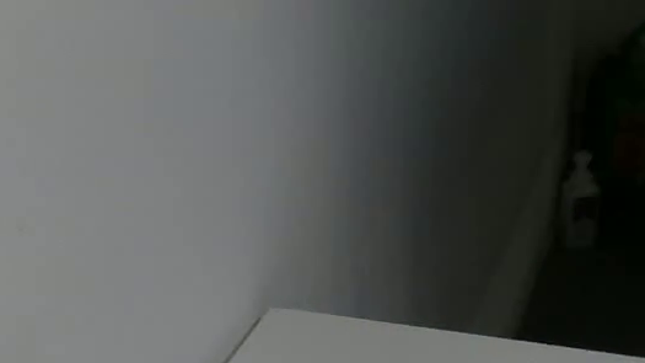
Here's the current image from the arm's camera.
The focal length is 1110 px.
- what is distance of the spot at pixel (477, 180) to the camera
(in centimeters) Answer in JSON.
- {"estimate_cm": 165}
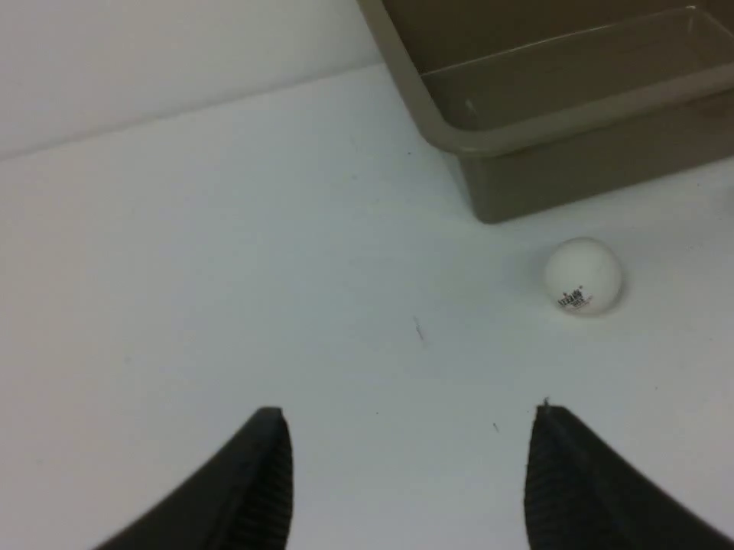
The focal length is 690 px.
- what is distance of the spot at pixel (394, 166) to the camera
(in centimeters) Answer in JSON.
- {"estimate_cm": 48}
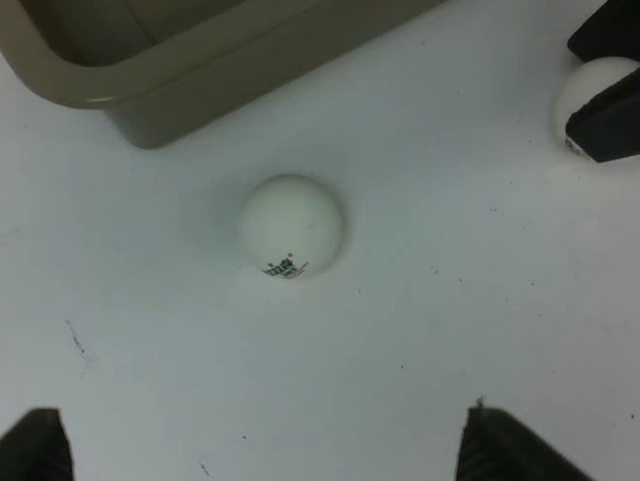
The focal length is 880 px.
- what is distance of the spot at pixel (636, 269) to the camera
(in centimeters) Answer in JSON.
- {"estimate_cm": 36}
